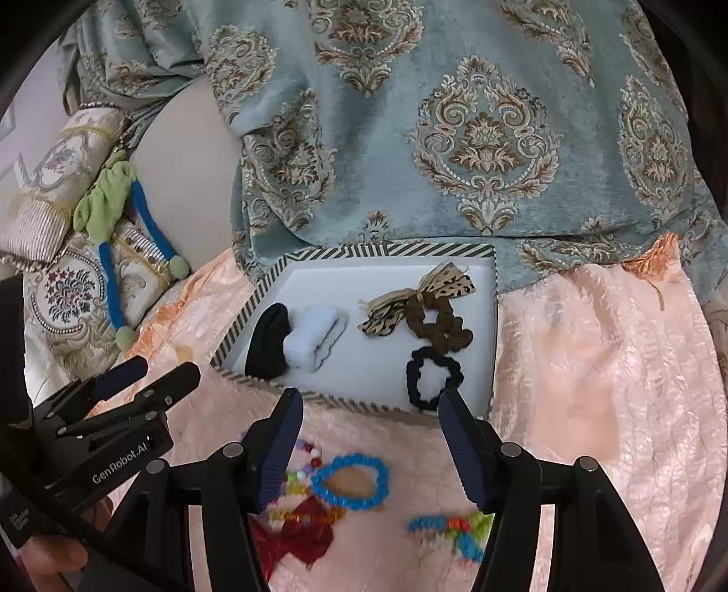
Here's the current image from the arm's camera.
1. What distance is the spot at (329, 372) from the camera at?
I'd estimate 29.8 cm.
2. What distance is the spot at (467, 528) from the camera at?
I'd estimate 13.5 cm.
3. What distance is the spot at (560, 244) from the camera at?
I'd estimate 31.2 cm.
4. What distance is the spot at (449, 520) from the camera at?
I'd estimate 15.2 cm.
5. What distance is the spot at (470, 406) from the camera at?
I'd estimate 22.1 cm.
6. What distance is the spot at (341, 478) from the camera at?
I'd estimate 20.5 cm.
